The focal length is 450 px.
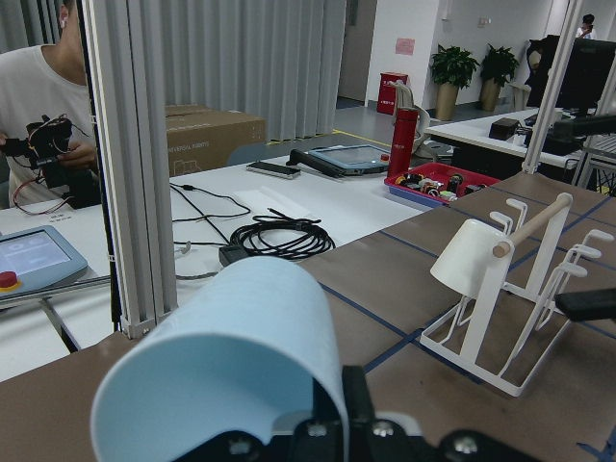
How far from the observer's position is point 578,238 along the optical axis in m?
0.943

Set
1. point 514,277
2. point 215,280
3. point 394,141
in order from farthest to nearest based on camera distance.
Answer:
point 394,141 → point 514,277 → point 215,280

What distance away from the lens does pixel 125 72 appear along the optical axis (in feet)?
1.389

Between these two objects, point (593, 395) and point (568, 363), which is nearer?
point (593, 395)

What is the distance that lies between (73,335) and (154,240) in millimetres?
276

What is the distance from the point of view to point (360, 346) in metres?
0.578

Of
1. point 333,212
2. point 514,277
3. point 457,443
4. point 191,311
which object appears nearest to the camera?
point 457,443

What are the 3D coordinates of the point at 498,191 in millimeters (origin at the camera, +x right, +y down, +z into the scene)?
(496, -111, 1180)

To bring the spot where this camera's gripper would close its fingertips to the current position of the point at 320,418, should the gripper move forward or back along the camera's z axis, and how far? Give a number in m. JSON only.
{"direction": "back", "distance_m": 0.038}

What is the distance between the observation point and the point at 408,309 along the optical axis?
2.168ft

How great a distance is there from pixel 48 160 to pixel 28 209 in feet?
0.415

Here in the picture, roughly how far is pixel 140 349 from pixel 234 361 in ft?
0.202

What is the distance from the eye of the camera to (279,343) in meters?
0.116

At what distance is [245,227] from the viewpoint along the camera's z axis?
100.3 centimetres

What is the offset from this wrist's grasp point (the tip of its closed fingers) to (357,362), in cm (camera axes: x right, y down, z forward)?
(4.6, 10.2, 38.9)

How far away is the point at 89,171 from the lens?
1.113 meters

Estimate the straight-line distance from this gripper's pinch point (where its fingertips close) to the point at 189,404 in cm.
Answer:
5.6

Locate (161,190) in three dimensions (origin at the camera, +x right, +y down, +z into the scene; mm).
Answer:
(-165, -47, 493)

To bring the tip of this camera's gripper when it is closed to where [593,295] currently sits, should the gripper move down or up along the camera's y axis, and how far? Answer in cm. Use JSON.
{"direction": "up", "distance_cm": 2.4}

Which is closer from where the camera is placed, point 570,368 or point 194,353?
point 194,353

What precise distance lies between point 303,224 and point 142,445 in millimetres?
905

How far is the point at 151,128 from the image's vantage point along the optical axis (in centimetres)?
46.2

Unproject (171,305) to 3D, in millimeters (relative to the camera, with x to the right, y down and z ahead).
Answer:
(-175, 92, 563)

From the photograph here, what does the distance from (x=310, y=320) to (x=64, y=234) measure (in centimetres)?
95.7

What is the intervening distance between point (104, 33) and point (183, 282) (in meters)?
0.495

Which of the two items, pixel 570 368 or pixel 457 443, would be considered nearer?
pixel 457 443

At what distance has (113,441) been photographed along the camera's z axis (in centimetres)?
13.0
